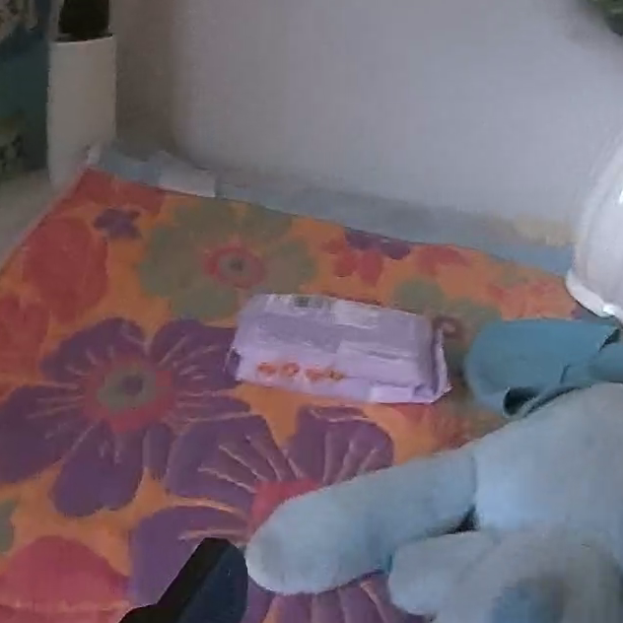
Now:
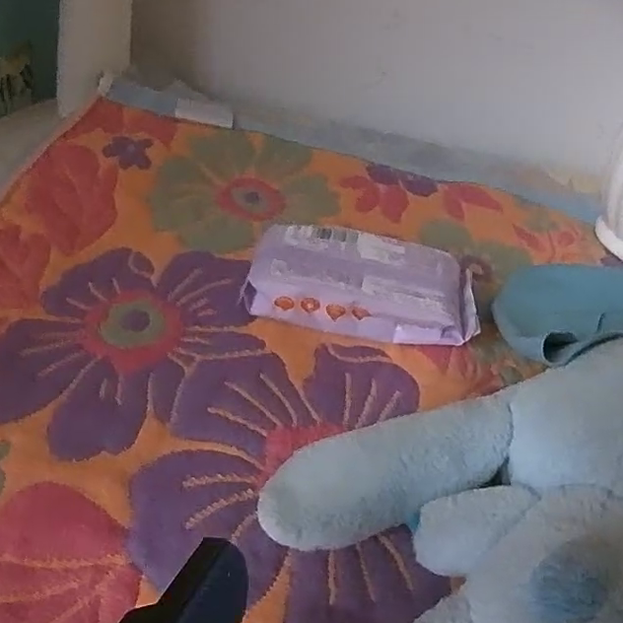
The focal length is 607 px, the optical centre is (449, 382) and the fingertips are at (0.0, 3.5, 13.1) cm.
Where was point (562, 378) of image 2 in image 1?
[521, 429]
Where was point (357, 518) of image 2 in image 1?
[336, 563]
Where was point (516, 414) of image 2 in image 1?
[479, 464]
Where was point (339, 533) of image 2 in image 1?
[320, 578]
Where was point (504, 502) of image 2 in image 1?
[469, 545]
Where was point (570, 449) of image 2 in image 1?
[530, 495]
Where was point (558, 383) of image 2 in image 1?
[517, 435]
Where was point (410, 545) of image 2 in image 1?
[385, 588]
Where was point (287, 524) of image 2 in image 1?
[272, 571]
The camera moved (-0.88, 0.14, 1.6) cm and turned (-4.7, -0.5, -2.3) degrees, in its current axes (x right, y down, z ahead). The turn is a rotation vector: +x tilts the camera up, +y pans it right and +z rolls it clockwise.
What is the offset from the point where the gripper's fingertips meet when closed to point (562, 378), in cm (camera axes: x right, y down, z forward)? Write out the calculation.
Match in image 1: (521, 429)
Lens distortion: small
Corrected for the turn = (521, 429) rotated by (4.7, 0.5, 2.3) degrees = (525, 382)
Parallax in x = 525 - 562 = -37 px
Pixels from centre = 525 - 449 = 76 px
Depth = (focal length * move right - pixels from centre * move ahead) / parallax = (607 * (-0.88) - 76 * 1.6) / (-37) = (-534.16 - 121.6) / (-37) = -655.76 / (-37) = 17.7 cm
Right of the camera = (x - centre x) * depth / focal length = (562 - 449) * 17.7 / 607 = 3.3 cm
Down from the camera = (y - centre y) * depth / focal length = (378 - 382) * 17.7 / 607 = -0.1 cm
Offset = (right, down, depth) - fingertips = (3.3, -0.1, 17.7) - (0.0, 3.5, 13.1) = (3.3, -3.6, 4.6) cm
Is that point where the fingertips would close? no
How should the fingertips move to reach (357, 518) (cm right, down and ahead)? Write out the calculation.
Match in image 1: (336, 563)
Lens distortion: too large to triangulate
Estimated depth: about 15.4 cm
Right of the camera = (x - centre x) * depth / focal length = (357 - 449) * 15.4 / 607 = -2.3 cm
Down from the camera = (y - centre y) * depth / focal length = (518 - 382) * 15.4 / 607 = 3.5 cm
Offset = (right, down, depth) - fingertips = (-2.3, 3.5, 15.4) - (0.0, 3.5, 13.1) = (-2.3, 0.0, 2.3) cm
Is that point where the fingertips would close? no
